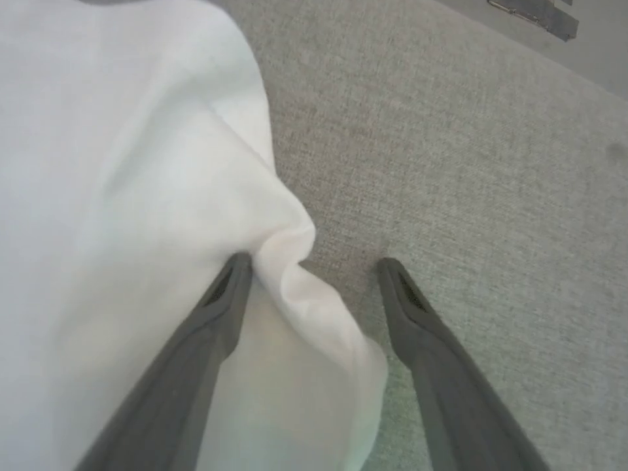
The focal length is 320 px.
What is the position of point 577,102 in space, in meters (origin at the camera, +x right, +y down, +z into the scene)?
(0.111, -0.056, 0.136)

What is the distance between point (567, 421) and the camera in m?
0.109

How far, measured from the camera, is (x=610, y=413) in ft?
0.368

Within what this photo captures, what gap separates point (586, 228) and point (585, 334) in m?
0.038

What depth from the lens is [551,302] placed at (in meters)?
0.111

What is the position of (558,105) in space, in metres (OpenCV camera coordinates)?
(0.101, -0.054, 0.133)

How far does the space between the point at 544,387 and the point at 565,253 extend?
47 mm

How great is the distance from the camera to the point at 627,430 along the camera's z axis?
0.114 meters

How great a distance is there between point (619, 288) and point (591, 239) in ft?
0.068

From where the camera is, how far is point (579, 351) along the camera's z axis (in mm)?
112

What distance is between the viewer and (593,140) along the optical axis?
131 mm

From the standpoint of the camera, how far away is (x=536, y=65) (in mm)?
139

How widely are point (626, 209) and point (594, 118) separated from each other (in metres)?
0.040

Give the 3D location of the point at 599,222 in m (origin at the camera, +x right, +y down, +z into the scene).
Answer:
(0.107, -0.005, 0.122)

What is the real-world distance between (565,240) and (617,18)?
2.388ft

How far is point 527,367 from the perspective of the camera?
0.107 m

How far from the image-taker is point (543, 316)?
0.110m
